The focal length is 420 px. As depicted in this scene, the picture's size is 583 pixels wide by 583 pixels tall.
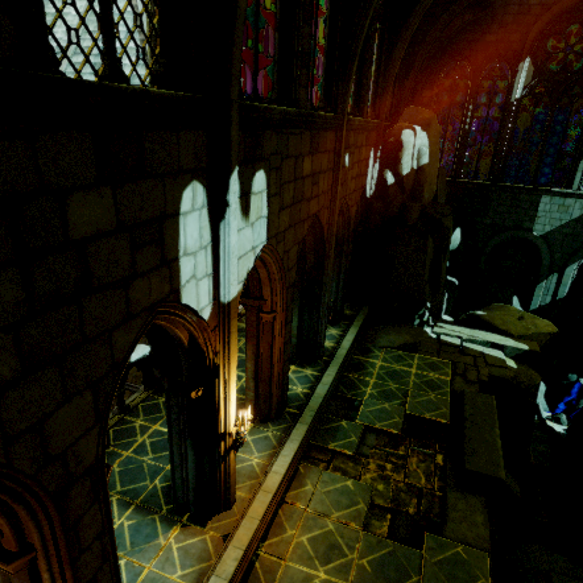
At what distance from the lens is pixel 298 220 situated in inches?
359

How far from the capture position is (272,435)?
9.89m

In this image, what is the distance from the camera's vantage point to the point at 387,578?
7.15 metres

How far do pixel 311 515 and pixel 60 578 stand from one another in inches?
198

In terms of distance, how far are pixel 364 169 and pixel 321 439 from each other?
941 cm

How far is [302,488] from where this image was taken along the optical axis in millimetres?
8735

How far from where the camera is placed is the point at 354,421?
11135 mm

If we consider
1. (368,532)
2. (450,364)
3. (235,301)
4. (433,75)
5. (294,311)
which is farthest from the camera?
(433,75)

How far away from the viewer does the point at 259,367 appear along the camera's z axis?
9960 mm

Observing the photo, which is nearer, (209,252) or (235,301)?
(209,252)

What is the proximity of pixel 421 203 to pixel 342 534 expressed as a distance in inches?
504

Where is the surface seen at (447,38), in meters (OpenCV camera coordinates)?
(8.86, -14.26, 23.84)

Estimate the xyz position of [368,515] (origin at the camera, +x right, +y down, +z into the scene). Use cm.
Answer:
(157, 452, 848)

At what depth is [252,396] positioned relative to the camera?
997 centimetres

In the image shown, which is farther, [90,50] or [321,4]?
[321,4]

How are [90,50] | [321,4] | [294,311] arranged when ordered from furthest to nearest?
1. [294,311]
2. [321,4]
3. [90,50]

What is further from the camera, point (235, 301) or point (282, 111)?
point (282, 111)

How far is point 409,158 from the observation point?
1612 centimetres

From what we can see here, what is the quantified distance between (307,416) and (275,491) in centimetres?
243

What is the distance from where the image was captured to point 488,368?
14058 millimetres

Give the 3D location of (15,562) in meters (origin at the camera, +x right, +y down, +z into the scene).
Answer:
(-2.53, 2.48, 3.88)

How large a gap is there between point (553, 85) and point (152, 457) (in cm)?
2694

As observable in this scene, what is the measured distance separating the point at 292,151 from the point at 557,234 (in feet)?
77.0
